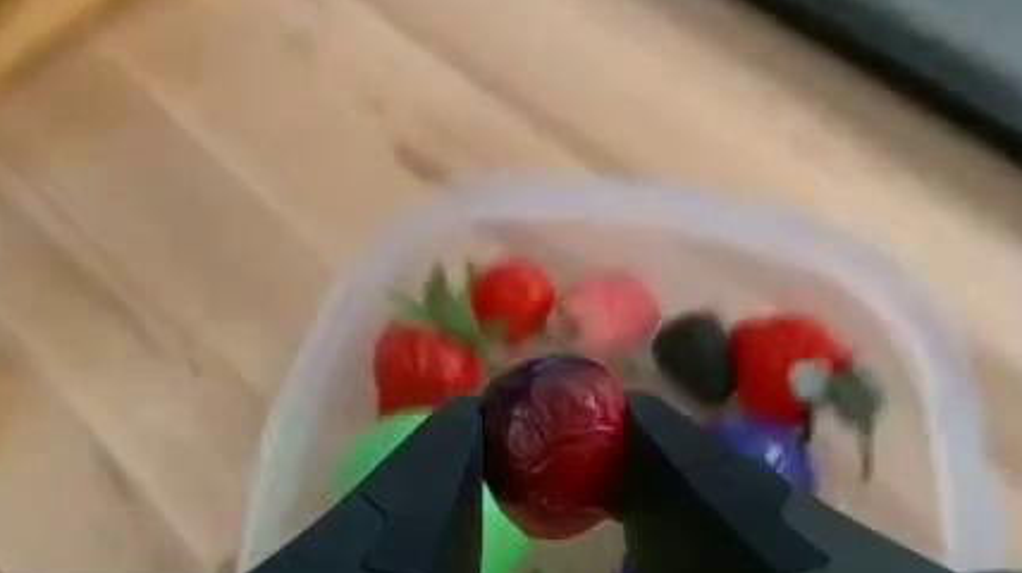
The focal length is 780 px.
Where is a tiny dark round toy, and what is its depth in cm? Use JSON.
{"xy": [691, 347], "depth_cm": 22.0}
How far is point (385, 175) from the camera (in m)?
0.281
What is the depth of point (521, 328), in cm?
22.2
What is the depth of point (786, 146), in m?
0.278
